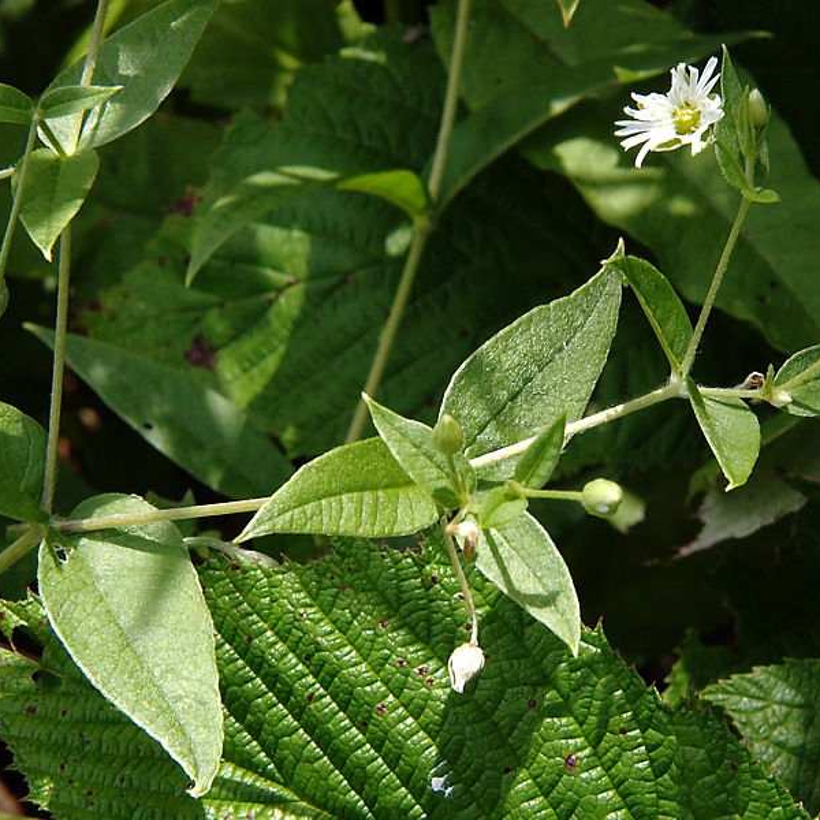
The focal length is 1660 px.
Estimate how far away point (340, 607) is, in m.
0.192
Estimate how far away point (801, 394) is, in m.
0.178
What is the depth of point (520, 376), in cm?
18.0
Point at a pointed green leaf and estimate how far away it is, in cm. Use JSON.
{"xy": [141, 629], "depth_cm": 17.1}
